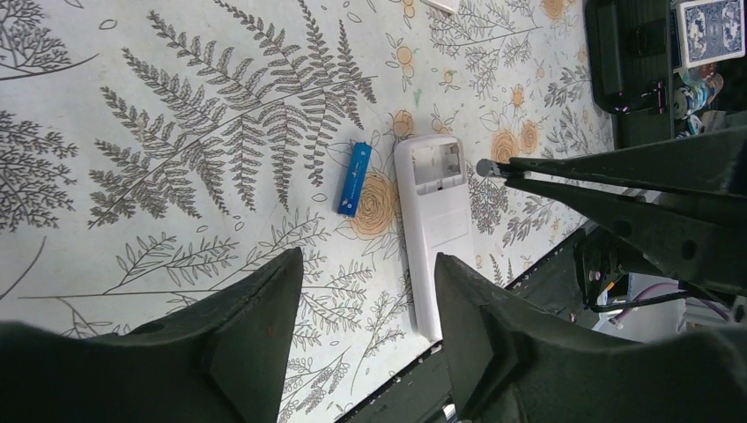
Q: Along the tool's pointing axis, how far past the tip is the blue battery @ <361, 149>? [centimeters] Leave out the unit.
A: 8.4
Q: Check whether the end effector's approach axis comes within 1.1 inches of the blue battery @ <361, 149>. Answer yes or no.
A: Yes
